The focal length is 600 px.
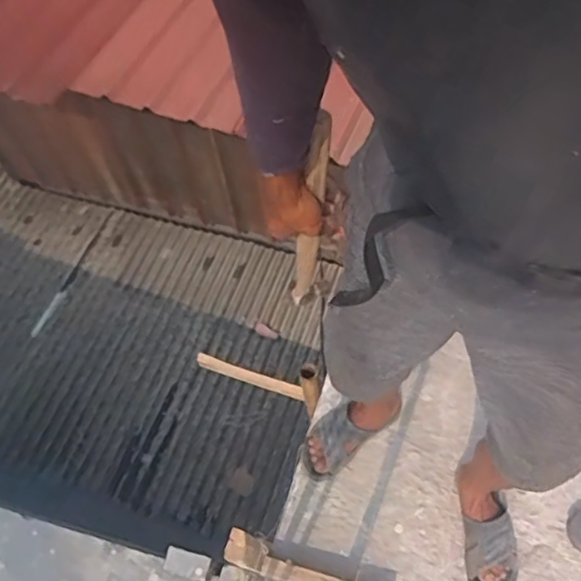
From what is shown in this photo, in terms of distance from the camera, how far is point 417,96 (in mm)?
290

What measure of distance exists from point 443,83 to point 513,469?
0.700m

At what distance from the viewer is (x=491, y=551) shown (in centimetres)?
123.6

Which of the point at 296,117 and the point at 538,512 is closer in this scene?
the point at 296,117

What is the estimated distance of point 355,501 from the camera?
4.569ft

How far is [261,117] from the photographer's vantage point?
589mm

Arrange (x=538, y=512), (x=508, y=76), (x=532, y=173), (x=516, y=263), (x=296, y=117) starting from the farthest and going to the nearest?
(x=538, y=512)
(x=296, y=117)
(x=516, y=263)
(x=532, y=173)
(x=508, y=76)

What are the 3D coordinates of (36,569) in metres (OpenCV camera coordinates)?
(-0.658, 0.733, 1.615)

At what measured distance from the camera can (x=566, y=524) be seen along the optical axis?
52.01 inches

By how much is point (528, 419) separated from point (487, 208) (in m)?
0.451

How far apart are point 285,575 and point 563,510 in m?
0.663

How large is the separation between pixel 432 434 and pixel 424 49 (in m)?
1.311

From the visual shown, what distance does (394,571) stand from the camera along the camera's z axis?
52.03 inches

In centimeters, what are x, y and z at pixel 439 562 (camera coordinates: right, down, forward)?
(34.0, 61.5, 131.3)

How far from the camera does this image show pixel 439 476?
1.388 meters

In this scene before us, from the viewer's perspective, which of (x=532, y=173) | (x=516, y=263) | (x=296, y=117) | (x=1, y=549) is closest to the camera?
(x=532, y=173)

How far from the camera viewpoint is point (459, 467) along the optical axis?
1.419 metres

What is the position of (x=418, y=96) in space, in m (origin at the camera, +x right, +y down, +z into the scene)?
(0.063, -0.093, 0.290)

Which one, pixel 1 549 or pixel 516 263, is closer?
pixel 516 263

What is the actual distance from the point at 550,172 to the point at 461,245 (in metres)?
0.190

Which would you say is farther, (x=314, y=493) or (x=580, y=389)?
(x=314, y=493)

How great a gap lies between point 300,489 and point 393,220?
1.049 metres

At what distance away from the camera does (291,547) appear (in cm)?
133.5
